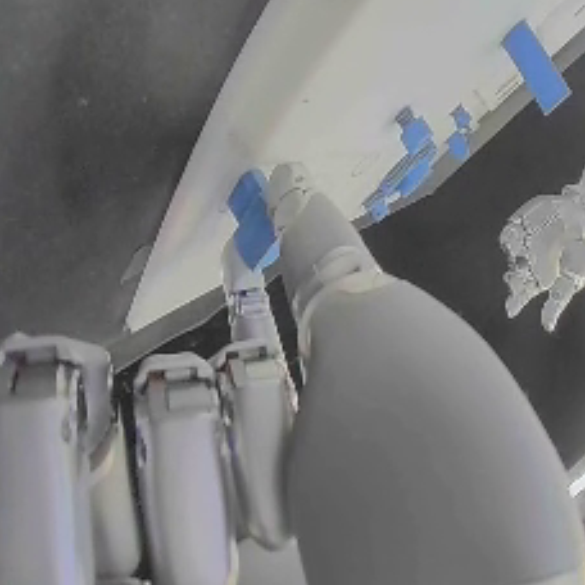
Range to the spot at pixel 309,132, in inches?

~4.2 inches.

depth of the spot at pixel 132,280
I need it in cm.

~14.5 centimetres.

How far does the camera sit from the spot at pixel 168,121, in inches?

~3.5 inches.

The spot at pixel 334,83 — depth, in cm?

~8.9 centimetres.

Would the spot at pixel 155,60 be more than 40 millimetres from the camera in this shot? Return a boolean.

True

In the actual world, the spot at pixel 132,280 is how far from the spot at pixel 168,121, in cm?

~7.4 centimetres.

